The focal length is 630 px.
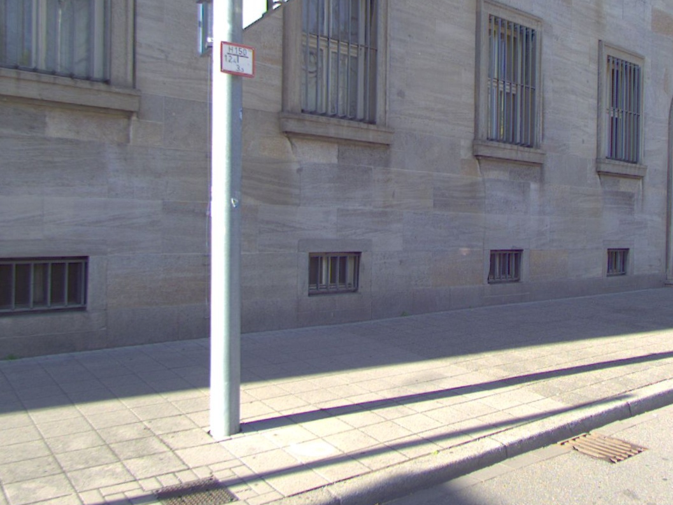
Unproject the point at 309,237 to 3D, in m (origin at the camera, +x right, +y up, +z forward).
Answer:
(-0.32, 0.18, 7.99)

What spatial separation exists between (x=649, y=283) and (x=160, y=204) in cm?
1009

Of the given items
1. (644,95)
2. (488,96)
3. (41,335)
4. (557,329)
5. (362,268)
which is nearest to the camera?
(41,335)

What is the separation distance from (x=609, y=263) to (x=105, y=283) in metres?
9.30

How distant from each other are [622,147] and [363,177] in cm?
693

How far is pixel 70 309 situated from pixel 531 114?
7.51 m

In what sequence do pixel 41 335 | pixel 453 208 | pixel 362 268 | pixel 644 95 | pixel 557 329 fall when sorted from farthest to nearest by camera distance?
pixel 644 95, pixel 453 208, pixel 362 268, pixel 557 329, pixel 41 335

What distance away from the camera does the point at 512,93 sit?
414 inches

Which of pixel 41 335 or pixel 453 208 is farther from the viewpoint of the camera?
pixel 453 208

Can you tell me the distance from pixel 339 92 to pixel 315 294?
2.54 meters

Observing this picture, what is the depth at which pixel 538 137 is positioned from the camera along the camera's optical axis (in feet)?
34.0

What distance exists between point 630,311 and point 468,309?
2.62 metres

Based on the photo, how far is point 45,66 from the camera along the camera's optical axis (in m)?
6.57

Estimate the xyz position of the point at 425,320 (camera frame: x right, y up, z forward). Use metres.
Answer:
(1.21, -0.87, 8.39)

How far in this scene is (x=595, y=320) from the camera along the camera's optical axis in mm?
8583

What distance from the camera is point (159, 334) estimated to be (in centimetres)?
701

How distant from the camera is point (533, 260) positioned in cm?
1045

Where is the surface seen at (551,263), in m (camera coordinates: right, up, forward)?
(3.78, -0.18, 10.73)

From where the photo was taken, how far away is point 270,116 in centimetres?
763

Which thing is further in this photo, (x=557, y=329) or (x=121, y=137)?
(x=557, y=329)

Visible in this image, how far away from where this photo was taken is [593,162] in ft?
37.2

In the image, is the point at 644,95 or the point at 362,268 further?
the point at 644,95

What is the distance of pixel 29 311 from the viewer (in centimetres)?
642
